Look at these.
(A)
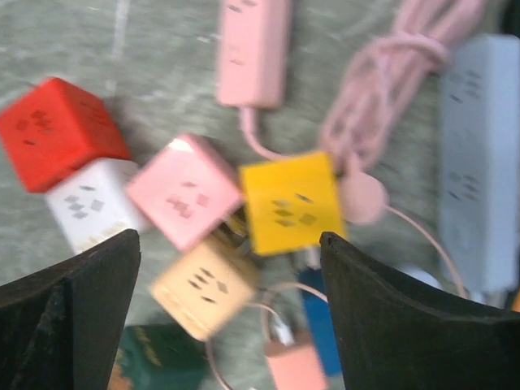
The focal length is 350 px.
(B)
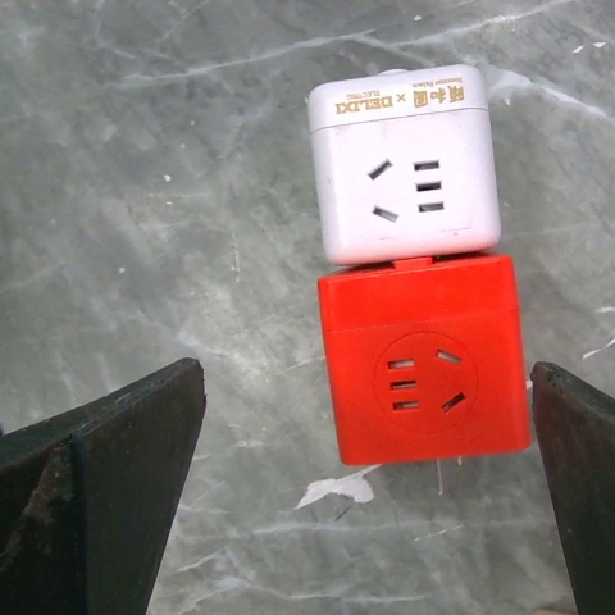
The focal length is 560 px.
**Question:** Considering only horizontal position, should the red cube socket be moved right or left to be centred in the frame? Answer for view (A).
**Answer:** right

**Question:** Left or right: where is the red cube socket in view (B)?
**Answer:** right

